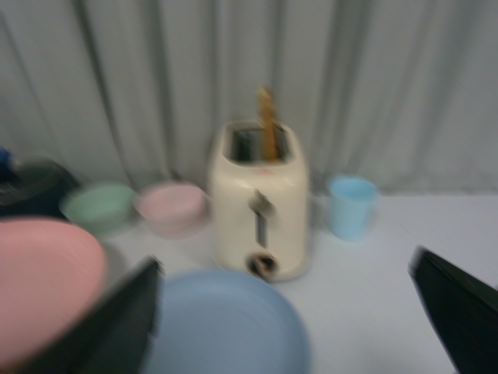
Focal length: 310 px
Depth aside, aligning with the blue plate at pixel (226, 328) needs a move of 4 cm to the left and 25 cm down.
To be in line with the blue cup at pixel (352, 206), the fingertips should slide 14 cm to the right.
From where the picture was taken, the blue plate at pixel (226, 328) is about 36 cm away.
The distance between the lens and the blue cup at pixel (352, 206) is 46 cm.
